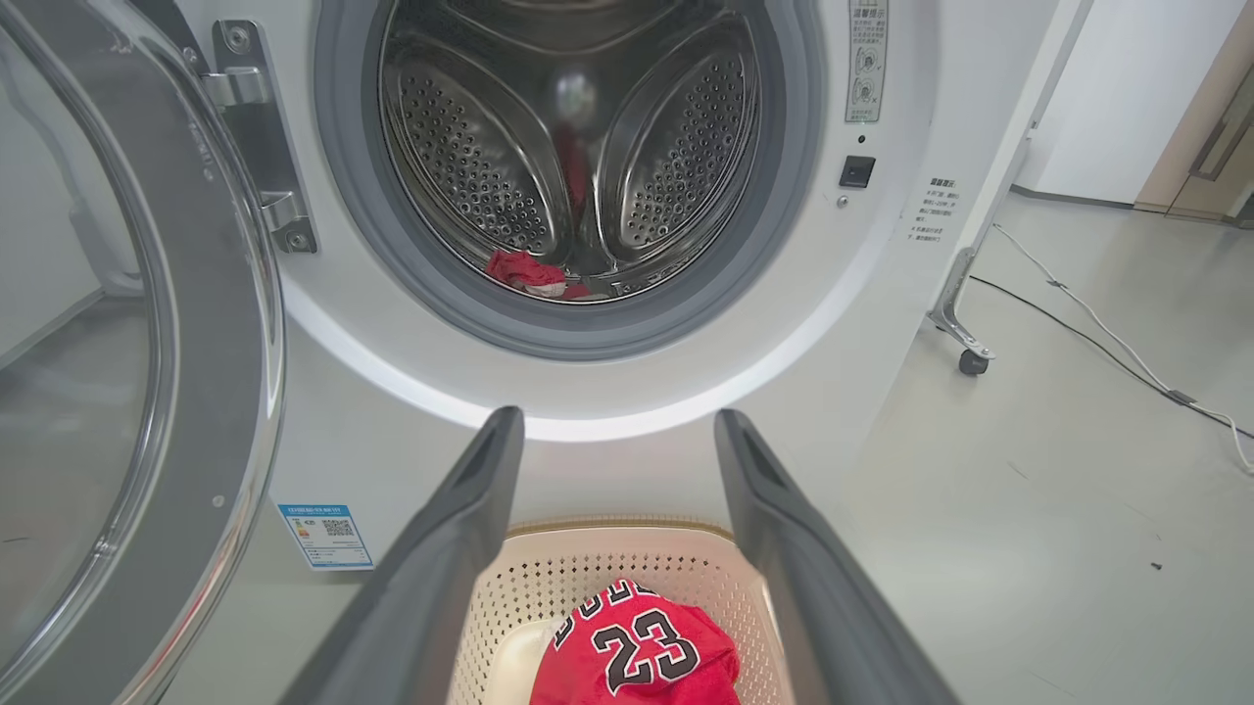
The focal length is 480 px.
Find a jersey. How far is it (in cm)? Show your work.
Position in the image: (642, 649)
Edge pixels: (552, 641), (732, 641)
Size in the image = 732 - 552 = 180 px
Real size: about 16.8 cm
Distance from the camera = focal length * real size / size in the image = 480 * 16.8 / 180 = 44.8 cm
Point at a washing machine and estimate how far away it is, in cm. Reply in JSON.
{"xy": [389, 216], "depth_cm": 32.6}
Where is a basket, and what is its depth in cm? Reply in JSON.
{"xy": [559, 564], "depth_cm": 47.6}
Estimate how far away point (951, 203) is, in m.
0.337
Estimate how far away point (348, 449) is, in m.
0.412
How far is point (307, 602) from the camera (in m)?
0.511
